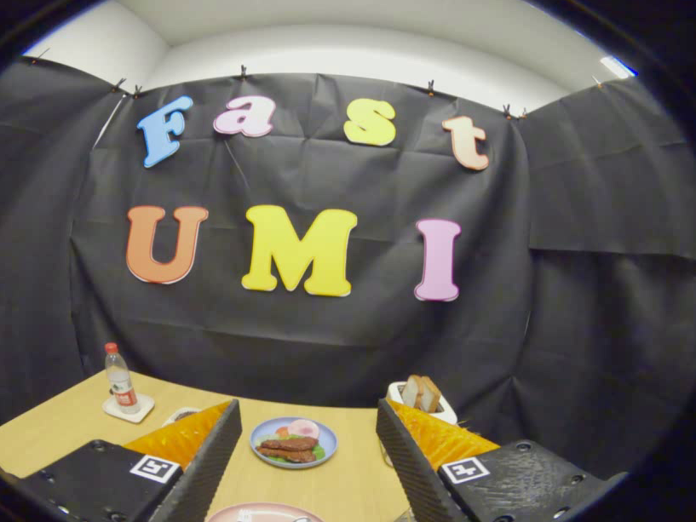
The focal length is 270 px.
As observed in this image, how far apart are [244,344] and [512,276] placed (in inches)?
37.90

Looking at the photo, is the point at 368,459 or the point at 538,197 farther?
the point at 538,197

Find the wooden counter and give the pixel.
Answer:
(353, 490)

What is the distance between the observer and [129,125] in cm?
78.0

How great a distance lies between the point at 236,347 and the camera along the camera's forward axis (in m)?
0.768

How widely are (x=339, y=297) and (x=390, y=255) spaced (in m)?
0.225

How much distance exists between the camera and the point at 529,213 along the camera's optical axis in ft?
2.912

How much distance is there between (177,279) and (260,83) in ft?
3.200

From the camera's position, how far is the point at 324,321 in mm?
820

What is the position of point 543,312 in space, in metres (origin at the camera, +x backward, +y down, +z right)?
(-0.778, 0.190, 0.713)

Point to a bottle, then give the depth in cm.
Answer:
(121, 381), 40.6 cm

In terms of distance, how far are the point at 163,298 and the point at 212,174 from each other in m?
0.514

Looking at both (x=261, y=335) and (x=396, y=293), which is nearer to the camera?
(x=261, y=335)

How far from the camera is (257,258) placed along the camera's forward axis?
82.0 centimetres

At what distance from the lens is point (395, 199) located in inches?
35.48

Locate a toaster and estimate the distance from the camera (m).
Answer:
(421,399), 0.506 m

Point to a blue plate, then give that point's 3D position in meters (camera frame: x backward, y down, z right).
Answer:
(294, 441), at (-0.459, 0.444, -0.105)

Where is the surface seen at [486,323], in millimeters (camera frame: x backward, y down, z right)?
(-872, 242, 506)

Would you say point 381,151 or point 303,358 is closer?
point 303,358

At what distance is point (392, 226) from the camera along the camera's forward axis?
88.9 cm

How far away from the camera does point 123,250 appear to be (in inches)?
28.96
